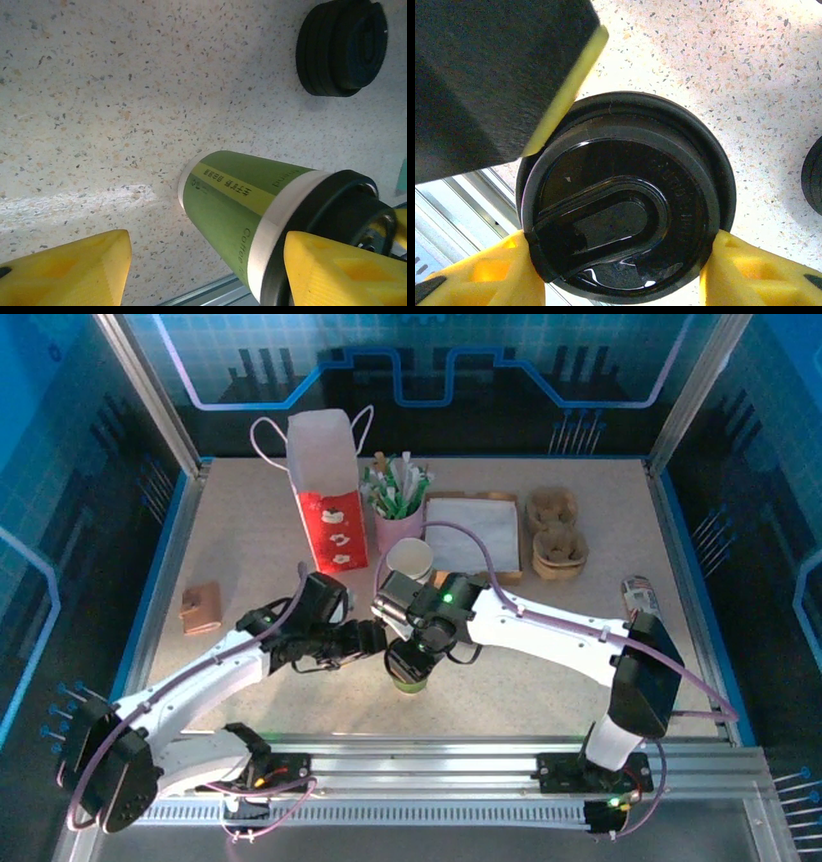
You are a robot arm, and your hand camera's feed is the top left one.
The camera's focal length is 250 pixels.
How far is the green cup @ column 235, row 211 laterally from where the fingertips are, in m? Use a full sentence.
The left/right displacement of the green cup @ column 235, row 211 relative to the tool tip is 0.015 m to the right.

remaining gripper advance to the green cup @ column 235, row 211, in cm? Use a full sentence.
The axial distance from the jaws to the green cup @ column 235, row 211 is 3.5 cm.

